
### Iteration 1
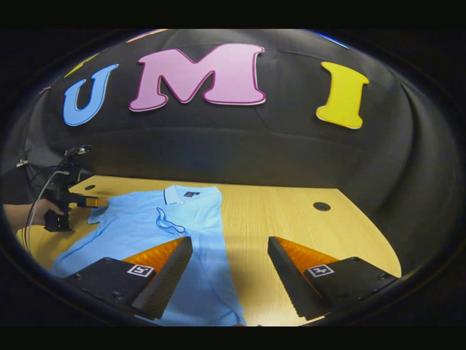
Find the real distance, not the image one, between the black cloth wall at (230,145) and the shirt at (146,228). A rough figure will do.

about 34 cm

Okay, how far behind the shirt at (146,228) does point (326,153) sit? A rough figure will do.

about 14 cm

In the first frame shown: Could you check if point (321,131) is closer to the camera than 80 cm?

yes

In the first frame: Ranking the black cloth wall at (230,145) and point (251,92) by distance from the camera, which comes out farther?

the black cloth wall at (230,145)


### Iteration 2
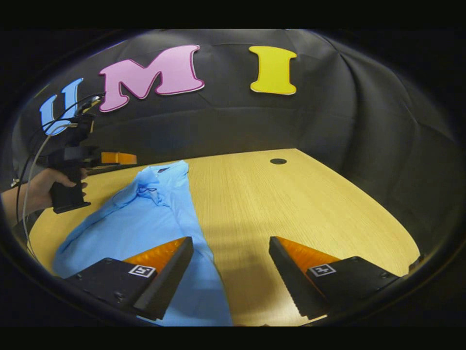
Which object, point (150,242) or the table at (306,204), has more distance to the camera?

the table at (306,204)

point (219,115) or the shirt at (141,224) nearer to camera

the shirt at (141,224)

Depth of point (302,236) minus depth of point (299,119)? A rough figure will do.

about -32 cm

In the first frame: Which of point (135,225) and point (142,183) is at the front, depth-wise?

point (135,225)

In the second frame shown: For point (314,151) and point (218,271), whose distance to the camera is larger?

point (314,151)

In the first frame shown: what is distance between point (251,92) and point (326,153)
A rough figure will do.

about 32 cm

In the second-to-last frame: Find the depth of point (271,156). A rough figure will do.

about 44 cm

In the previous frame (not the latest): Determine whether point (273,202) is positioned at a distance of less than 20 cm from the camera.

no

